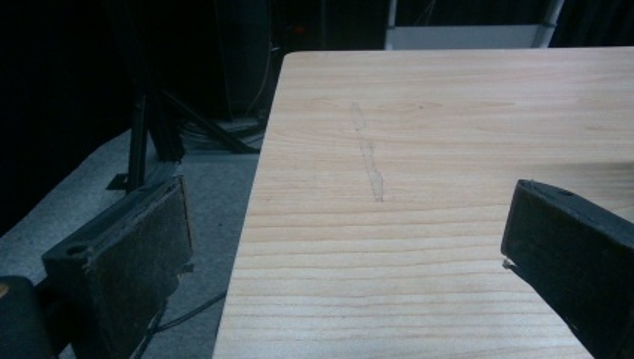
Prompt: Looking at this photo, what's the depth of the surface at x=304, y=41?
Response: approximately 115.6 cm

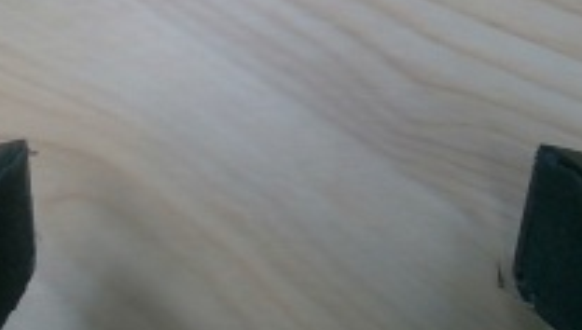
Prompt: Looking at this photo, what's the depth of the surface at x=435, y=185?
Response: approximately 11.6 cm

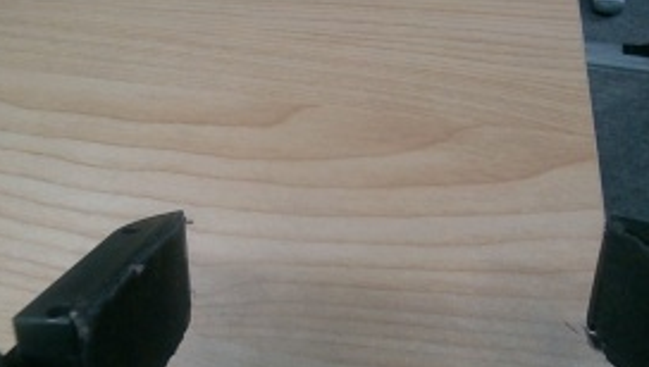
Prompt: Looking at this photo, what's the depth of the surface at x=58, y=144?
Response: approximately 16.9 cm

